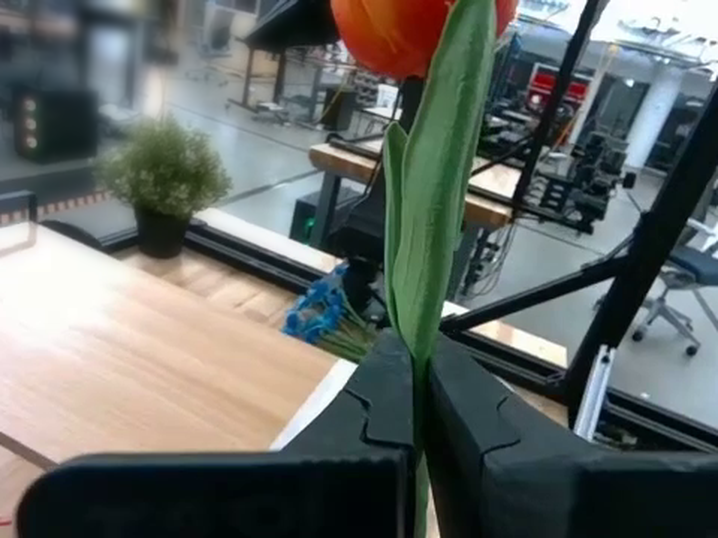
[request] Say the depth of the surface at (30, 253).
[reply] Close to 45 cm.
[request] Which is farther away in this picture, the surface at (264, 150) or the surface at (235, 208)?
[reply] I'd go with the surface at (264, 150).
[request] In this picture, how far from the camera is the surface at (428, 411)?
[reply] I'd say 9 cm.
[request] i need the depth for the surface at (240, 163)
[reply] About 410 cm.
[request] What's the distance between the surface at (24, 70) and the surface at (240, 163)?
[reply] Close to 155 cm.
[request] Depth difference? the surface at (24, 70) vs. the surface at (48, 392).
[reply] The gap is 297 cm.
